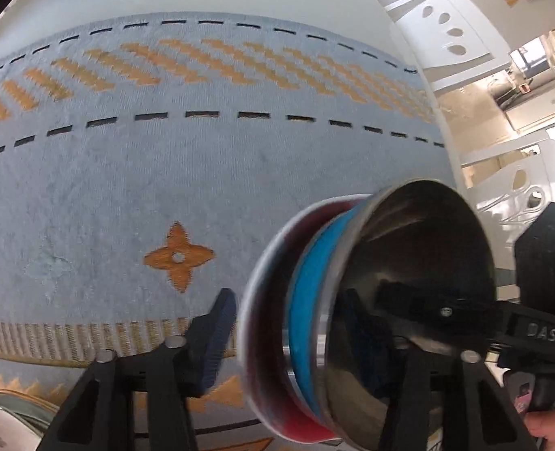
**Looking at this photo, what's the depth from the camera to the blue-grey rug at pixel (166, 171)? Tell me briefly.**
Approximately 150 mm.

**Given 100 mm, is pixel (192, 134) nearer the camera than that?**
no

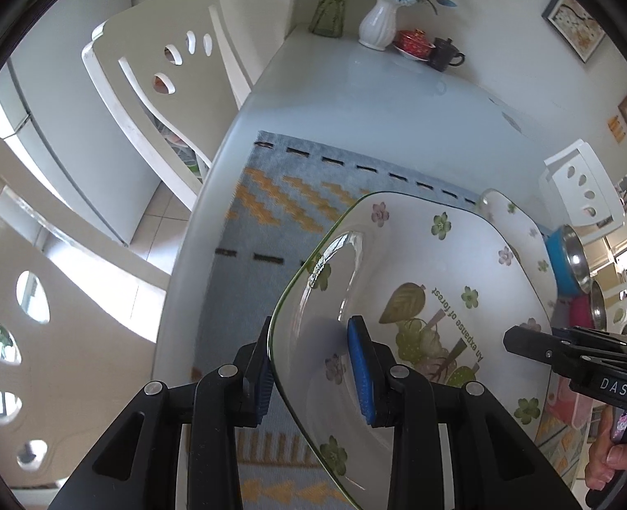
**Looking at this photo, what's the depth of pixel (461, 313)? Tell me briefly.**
Approximately 149 mm.

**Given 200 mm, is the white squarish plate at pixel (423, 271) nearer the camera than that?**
yes

